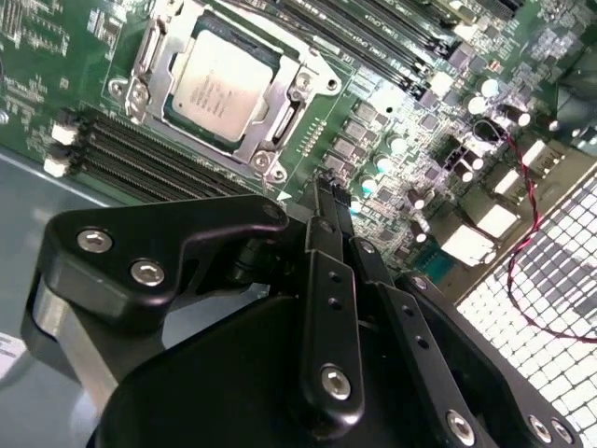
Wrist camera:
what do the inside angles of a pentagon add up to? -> they add up to 540 degrees.
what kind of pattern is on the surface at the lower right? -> it has a grid pattern of crossing lines, like a mesh.
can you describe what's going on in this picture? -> a black robotic gripper with several jointed fingers is reaching over a green circuit board. the board has a silver processor in a metal socket, black memory slots and lots of small components. a thin red and black wire curls down on the right, over a light mesh surface.
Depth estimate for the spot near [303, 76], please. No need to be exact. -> 7 in
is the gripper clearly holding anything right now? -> no, the black fingers are close together over the board, but nothing is clearly visible in their grip.
